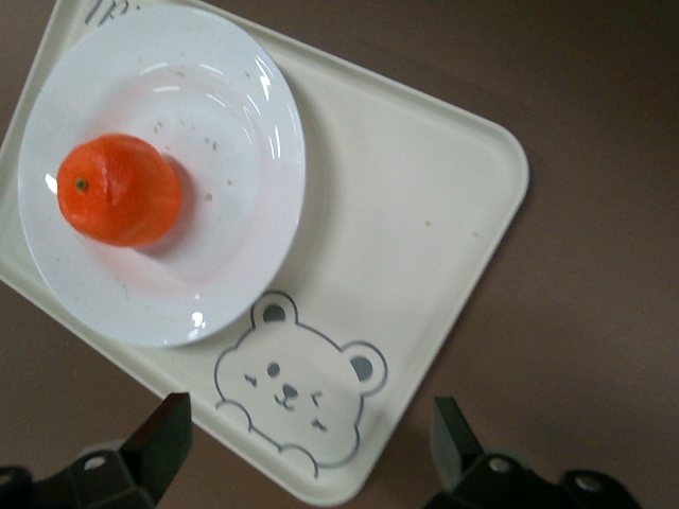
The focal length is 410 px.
Camera distance of the point at column 133, row 344? [inches] Answer in JSON. -> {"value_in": 12.0}
How far back from the lens is the point at column 456, row 132? [inches] Answer in JSON. -> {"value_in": 9.9}
distance camera the point at column 541, row 469
[inches] Answer in JSON. -> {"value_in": 9.5}
Is the point at column 243, row 221 farther from the camera than the point at column 517, row 253, or is it the other way around? Answer in JSON. -> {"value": "point at column 243, row 221"}
Tell me the distance from the camera to the point at column 190, row 47. [inches] Answer in JSON. -> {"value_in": 11.3}
What's the spatial distance between the point at column 456, row 132 and the point at column 517, row 253? [inches] Answer in JSON. -> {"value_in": 3.3}
Estimate how far from the lens the point at column 399, row 451 is. [inches] Answer in JSON. -> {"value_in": 10.4}
